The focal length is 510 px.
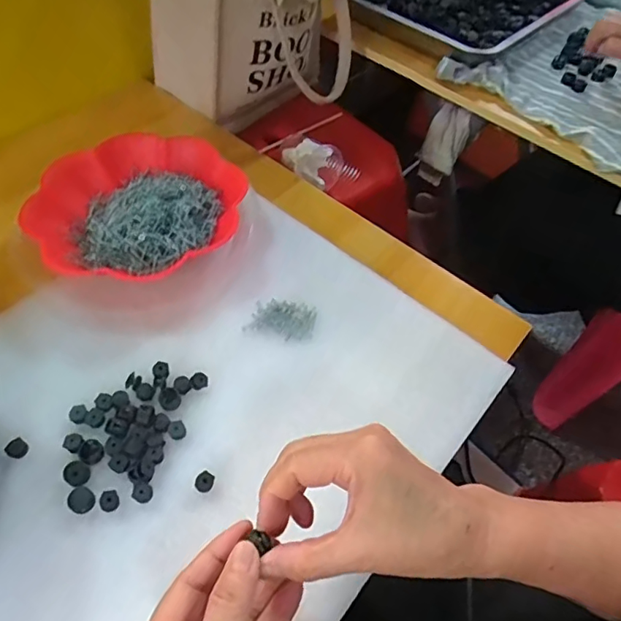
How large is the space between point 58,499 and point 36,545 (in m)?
0.032

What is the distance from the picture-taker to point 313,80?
2.635 ft

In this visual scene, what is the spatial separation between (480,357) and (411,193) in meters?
0.739

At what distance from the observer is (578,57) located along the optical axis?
0.657 metres

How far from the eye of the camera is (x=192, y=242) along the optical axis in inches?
19.73

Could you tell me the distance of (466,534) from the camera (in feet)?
0.929

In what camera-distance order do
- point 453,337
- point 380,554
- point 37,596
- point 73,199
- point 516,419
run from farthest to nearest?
point 516,419
point 73,199
point 453,337
point 37,596
point 380,554

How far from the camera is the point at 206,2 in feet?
1.902

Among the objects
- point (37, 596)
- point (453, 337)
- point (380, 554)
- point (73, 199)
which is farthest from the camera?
point (73, 199)

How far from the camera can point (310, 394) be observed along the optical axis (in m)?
0.447

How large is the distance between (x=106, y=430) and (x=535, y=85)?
2.054 ft

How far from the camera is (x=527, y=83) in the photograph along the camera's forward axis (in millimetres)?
640

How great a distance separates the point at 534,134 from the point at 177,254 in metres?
0.438

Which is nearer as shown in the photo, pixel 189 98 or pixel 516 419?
pixel 189 98

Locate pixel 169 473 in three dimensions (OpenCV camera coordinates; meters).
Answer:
(-0.110, 0.128, 0.400)

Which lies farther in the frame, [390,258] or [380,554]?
[390,258]

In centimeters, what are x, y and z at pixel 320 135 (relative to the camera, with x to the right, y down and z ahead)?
(1.3, -23.9, 70.0)

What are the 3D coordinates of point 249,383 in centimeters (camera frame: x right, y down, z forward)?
(-5.4, 6.4, 45.1)

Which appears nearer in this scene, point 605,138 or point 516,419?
point 605,138

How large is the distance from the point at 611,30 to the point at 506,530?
56.5 cm

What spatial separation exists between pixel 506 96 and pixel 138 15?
515 mm

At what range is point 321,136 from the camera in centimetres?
70.0

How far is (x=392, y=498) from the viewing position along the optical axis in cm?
27.8
